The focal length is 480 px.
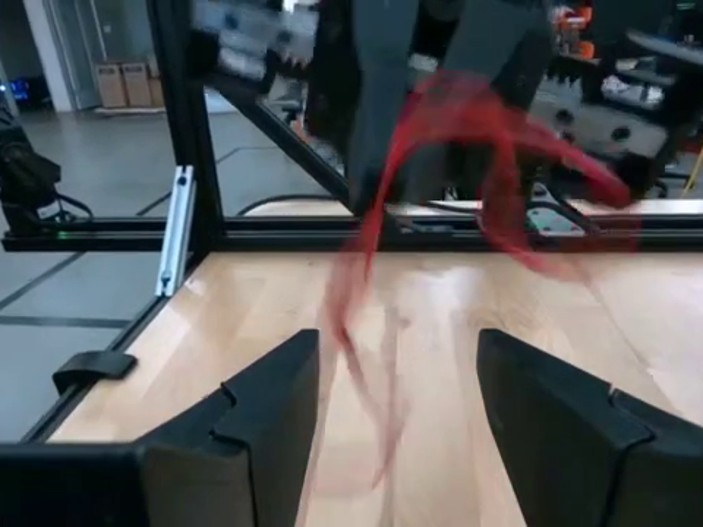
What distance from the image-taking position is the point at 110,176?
3711 millimetres

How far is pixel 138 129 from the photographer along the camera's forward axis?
5192 millimetres

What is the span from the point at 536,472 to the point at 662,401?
308 millimetres

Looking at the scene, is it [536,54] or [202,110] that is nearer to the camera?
[536,54]

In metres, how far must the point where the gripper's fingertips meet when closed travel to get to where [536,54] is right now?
0.098

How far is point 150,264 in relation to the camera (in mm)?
2590

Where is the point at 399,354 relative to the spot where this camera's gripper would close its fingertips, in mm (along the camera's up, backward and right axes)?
(-54, -273, 27)

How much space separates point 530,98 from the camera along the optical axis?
0.148 metres

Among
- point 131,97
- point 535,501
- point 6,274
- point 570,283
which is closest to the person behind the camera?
point 535,501

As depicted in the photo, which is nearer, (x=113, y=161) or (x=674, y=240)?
(x=674, y=240)

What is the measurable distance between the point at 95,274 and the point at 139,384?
2453 mm

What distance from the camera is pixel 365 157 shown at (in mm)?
110

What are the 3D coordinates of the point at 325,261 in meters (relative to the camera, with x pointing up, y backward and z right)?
(0.002, -0.548, -0.029)

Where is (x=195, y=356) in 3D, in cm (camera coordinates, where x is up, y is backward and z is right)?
(-7.7, -39.3, -12.9)

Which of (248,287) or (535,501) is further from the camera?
(248,287)

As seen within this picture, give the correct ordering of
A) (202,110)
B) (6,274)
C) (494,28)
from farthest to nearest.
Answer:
(6,274) > (202,110) > (494,28)

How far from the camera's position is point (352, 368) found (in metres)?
0.369

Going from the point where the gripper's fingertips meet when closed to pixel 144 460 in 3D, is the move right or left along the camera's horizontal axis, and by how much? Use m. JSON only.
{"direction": "left", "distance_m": 0.027}

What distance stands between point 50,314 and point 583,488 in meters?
2.522

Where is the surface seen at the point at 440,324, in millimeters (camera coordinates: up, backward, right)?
(-54, -420, 78)

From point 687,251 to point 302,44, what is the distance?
0.535 m

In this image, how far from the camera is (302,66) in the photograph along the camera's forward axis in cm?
17.8

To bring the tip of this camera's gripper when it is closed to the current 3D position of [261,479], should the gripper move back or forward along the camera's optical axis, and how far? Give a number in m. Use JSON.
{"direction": "back", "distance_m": 0.045}

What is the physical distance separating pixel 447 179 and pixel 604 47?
7.2 cm

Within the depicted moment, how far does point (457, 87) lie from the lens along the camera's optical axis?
0.130m

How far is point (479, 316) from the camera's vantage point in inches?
16.79
